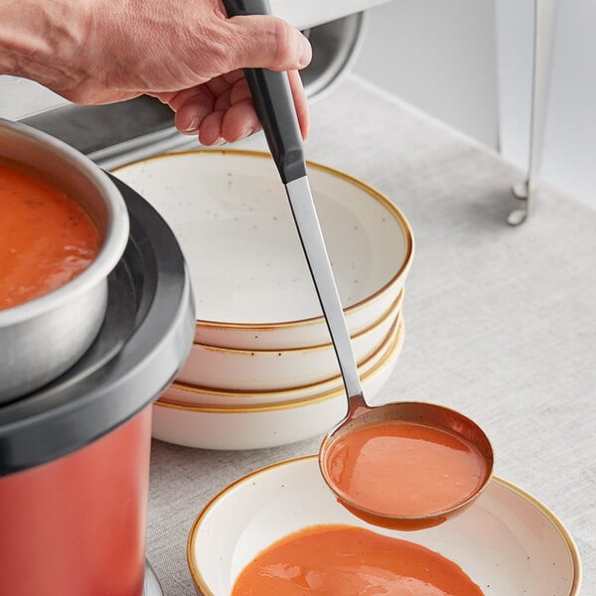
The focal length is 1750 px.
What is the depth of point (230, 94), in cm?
85.9
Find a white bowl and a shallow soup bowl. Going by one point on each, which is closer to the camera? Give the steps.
White bowl: at (467, 539), depth ≈ 82.1 cm
Shallow soup bowl: at (268, 245), depth ≈ 100.9 cm
Comparison: 82.1 < 100.9
Closer: white bowl
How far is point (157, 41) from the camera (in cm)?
74.6
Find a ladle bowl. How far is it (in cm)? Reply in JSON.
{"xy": [414, 417], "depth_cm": 81.6}
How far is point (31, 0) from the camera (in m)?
0.721
